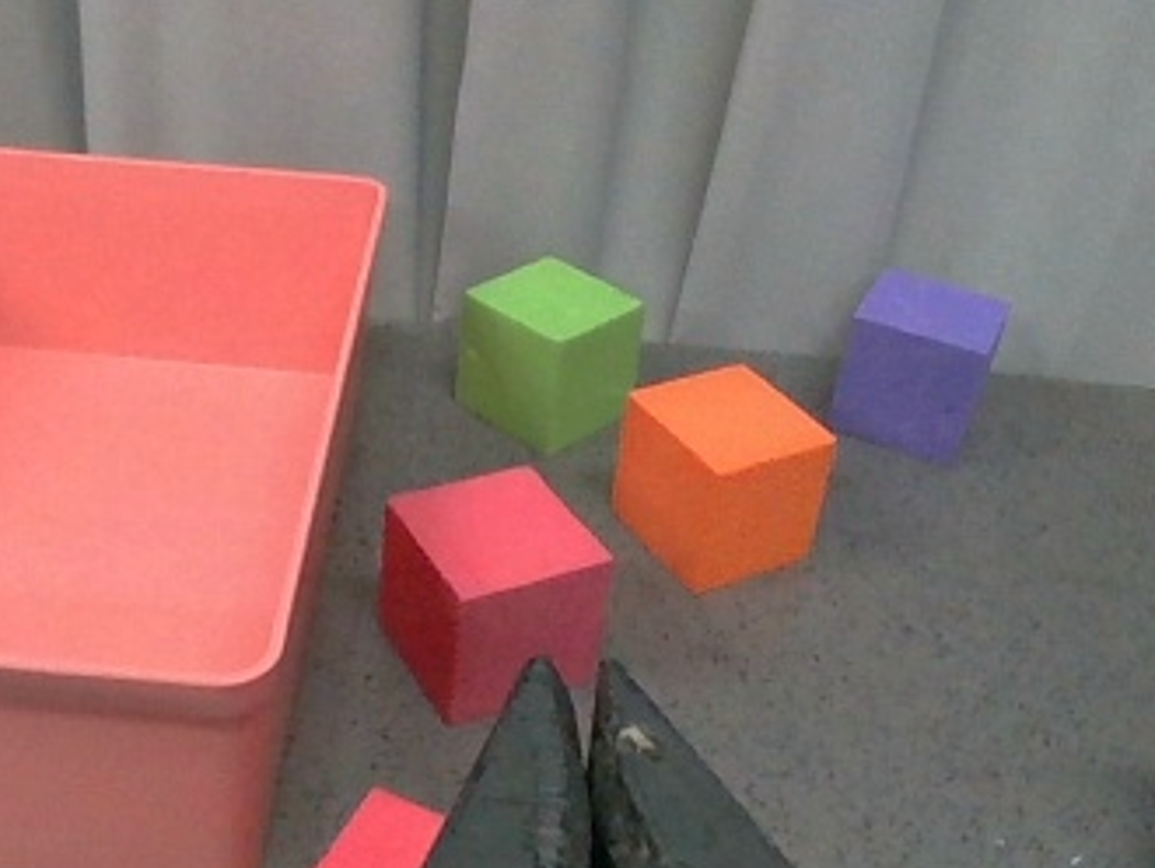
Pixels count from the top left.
<question>Tell me the width of the block seen at x=726, y=467 in the real world. I need it in centimeters. Return JSON.</question>
<answer>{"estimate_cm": 9.4}</answer>
<question>Compute the depth of the block seen at x=726, y=467 in camera coordinates. I need it in centimeters. Return JSON.</question>
<answer>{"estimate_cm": 52.9}</answer>
